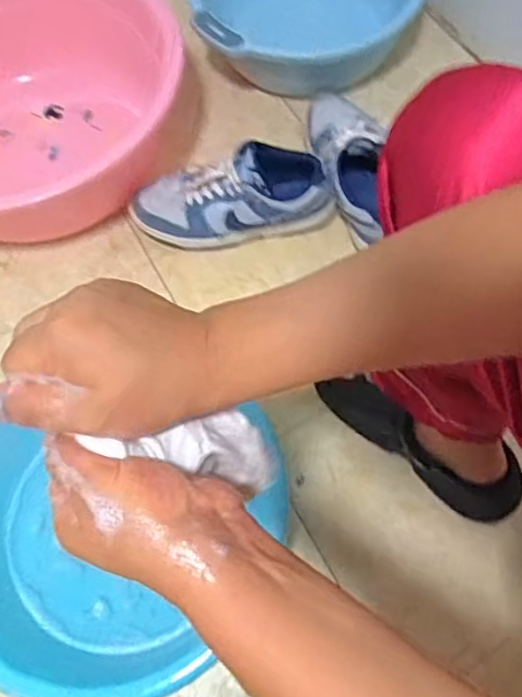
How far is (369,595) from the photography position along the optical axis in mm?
743

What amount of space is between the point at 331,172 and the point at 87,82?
17.25 inches

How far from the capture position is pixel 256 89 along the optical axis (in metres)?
1.034

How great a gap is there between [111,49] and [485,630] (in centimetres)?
94.1

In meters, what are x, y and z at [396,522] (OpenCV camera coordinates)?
(0.156, 0.197, 0.760)

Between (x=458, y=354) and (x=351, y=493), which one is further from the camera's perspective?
(x=351, y=493)

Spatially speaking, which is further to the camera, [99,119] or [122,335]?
[99,119]

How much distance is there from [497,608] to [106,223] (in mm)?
712

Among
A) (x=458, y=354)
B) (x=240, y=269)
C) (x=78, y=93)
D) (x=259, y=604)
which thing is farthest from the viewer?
(x=78, y=93)

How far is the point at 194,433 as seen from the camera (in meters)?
0.348

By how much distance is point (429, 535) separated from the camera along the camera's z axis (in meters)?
0.751

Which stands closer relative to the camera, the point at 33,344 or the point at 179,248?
the point at 33,344

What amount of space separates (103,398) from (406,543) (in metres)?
0.545

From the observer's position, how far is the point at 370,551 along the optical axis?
75.6cm

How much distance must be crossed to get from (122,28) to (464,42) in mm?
552

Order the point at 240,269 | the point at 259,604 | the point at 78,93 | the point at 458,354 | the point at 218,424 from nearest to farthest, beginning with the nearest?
1. the point at 259,604
2. the point at 458,354
3. the point at 218,424
4. the point at 240,269
5. the point at 78,93

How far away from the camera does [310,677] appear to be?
276 mm

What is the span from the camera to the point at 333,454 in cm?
78.3

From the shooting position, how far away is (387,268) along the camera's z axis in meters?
0.308

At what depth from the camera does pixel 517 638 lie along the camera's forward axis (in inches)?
27.63

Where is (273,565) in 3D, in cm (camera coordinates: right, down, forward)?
(0.6, 9.8, 30.4)

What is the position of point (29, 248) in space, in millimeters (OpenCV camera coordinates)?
(-329, -143, 931)

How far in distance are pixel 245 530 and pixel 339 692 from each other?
7.7cm
